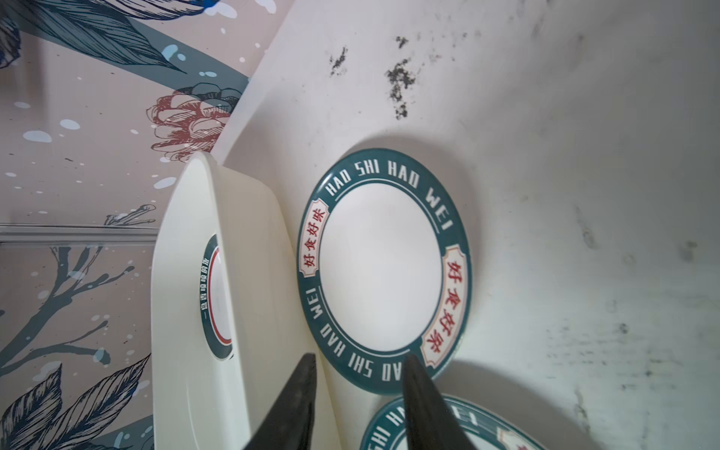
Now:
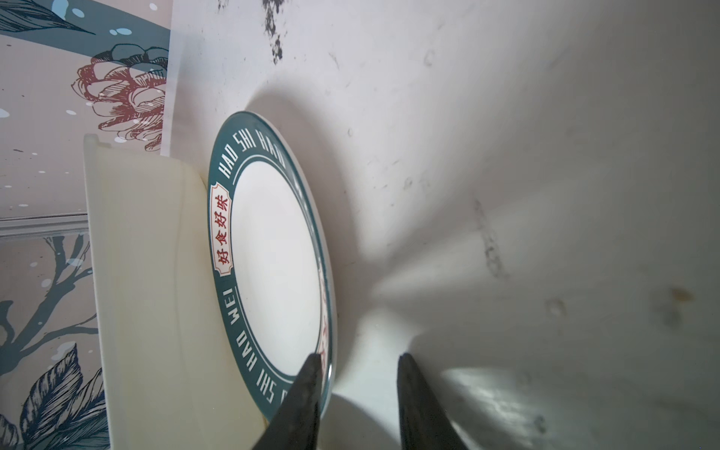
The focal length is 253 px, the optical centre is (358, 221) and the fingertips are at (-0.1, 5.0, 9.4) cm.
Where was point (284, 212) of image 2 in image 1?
[396, 220]
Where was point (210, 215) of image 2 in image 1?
[304, 224]
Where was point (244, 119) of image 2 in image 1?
[377, 152]
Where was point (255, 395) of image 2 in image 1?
[348, 374]
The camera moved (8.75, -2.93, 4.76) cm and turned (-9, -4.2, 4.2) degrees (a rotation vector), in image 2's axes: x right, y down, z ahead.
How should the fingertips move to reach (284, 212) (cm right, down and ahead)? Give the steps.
Match in image 1: (396, 220)
Lens distortion: small
With the camera's turn undone = (396, 220) rotated by (9, 4.2, -4.2) degrees = (414, 176)
Parallax in x = 414 − 284 = 130 px
Pixels from centre = 414 − 358 = 56 px
Depth = (focal length × move right − pixels from centre × move ahead) / parallax = (253 × 8.75 − 56 × 4.76) / 130 = (2213.75 − 266.56) / 130 = 1947.19 / 130 = 15.0 cm
Right of the camera = (x − centre x) × depth / focal length = (284 − 358) × 15.0 / 253 = -4.4 cm
Down from the camera = (y − centre y) × depth / focal length = (212 − 221) × 15.0 / 253 = -0.5 cm
From the fingertips = (right, down, depth) − fingertips = (-4.4, -0.5, 15.0) − (-0.1, 5.0, 9.4) = (-4.3, -5.5, 5.6) cm
Would closing now pinch that exact spot? no
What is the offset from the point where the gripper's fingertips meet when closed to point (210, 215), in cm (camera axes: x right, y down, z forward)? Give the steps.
Match in image 1: (304, 224)
Lens distortion: small
With the camera's turn undone = (304, 224) rotated by (9, 4.2, -4.2) degrees = (322, 188)
Parallax in x = 322 − 210 = 112 px
Pixels from centre = 322 − 358 = -36 px
Depth = (focal length × move right − pixels from centre × move ahead) / parallax = (253 × 8.75 − (-36) × 4.76) / 112 = (2213.75 − (-171.36)) / 112 = 2385.11 / 112 = 21.3 cm
Right of the camera = (x − centre x) × depth / focal length = (210 − 358) × 21.3 / 253 = -12.5 cm
Down from the camera = (y − centre y) × depth / focal length = (215 − 221) × 21.3 / 253 = -0.5 cm
From the fingertips = (right, down, depth) − fingertips = (-12.5, -0.5, 21.3) − (-0.1, 5.0, 9.4) = (-12.4, -5.5, 11.9) cm
Would closing now pinch that exact spot? no
